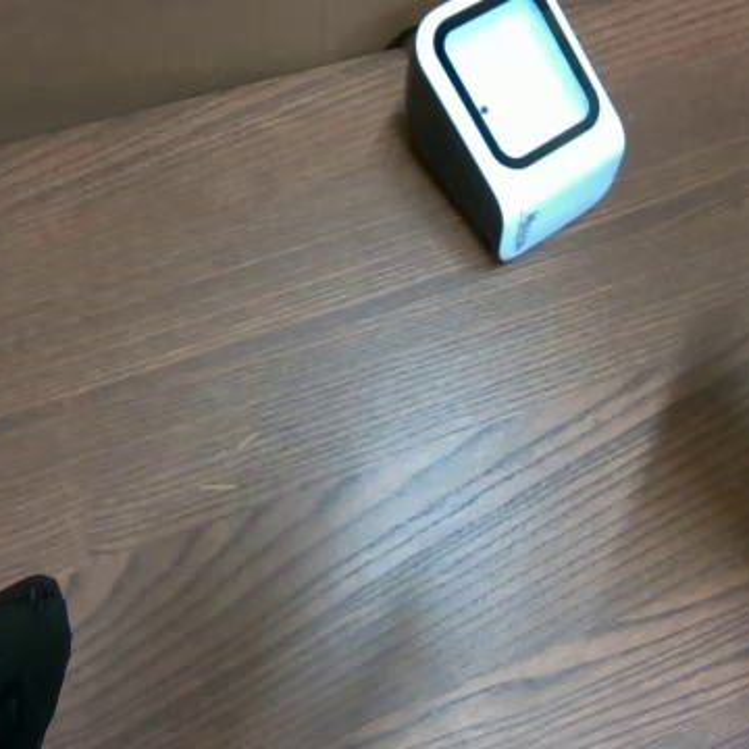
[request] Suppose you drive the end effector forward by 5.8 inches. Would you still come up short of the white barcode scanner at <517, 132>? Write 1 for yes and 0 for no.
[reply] 1
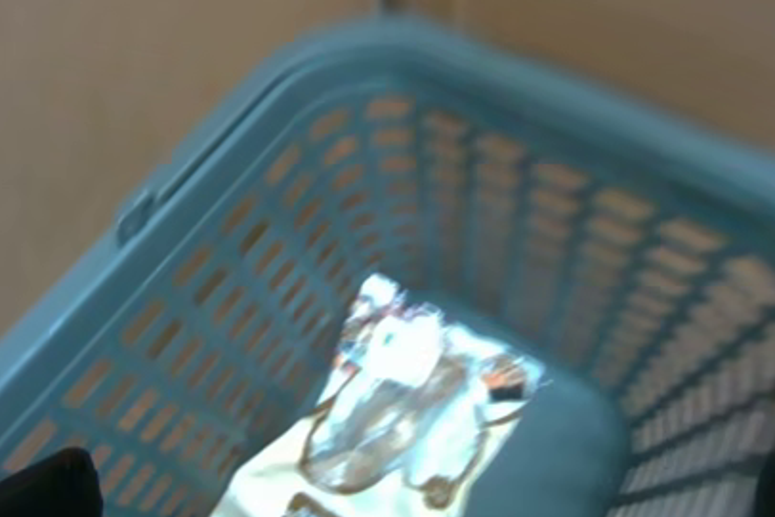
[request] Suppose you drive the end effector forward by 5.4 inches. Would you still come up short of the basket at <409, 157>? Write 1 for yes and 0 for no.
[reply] 1
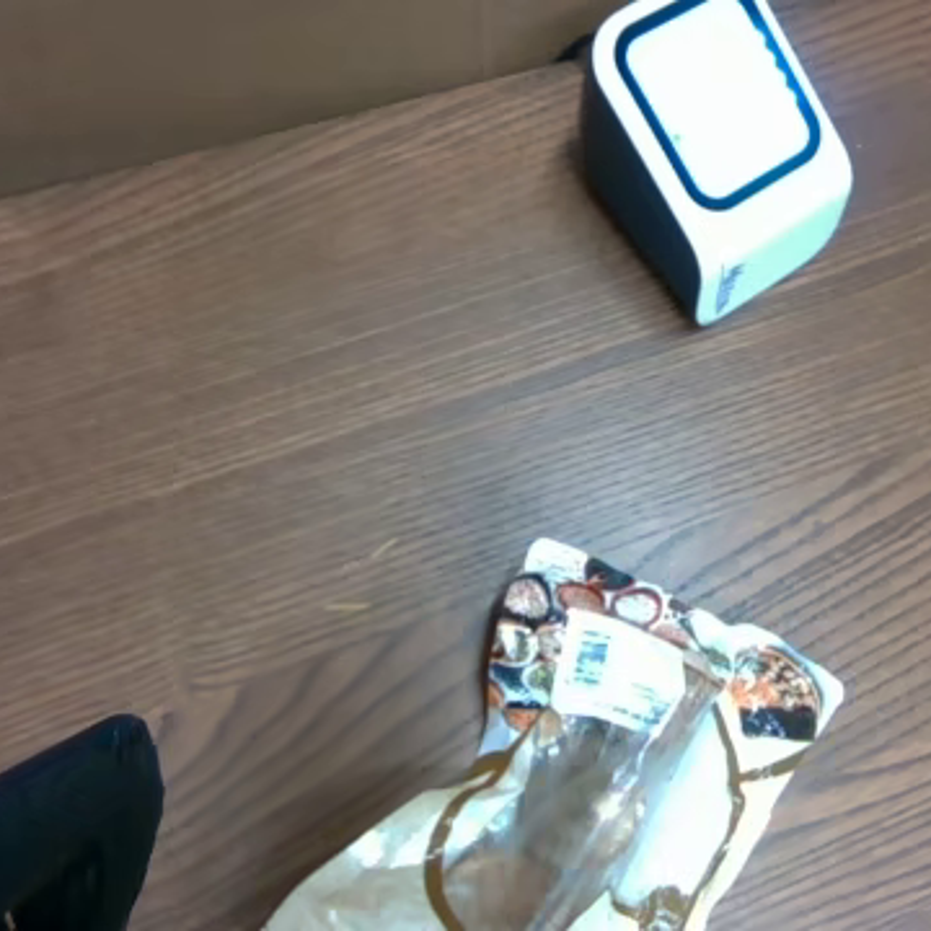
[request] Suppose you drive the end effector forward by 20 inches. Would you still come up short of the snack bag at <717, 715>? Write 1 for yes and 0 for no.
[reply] 0
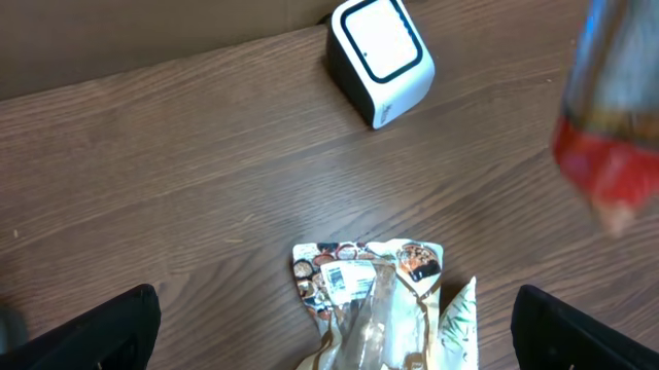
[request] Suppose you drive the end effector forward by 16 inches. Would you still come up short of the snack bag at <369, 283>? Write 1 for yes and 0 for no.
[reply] 0
